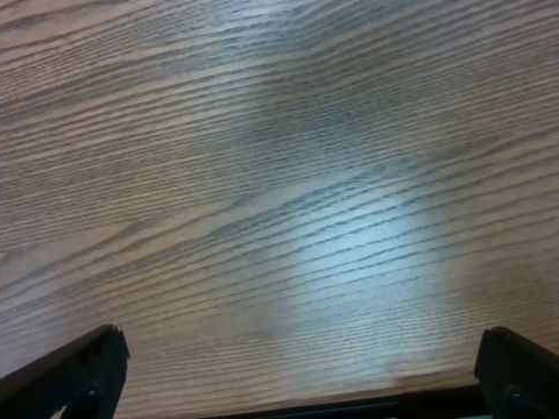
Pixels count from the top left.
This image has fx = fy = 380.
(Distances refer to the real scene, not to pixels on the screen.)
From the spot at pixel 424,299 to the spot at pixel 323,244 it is 0.08 m.
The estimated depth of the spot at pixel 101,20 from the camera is 0.20 m.
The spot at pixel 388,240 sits 0.24 m from the camera.
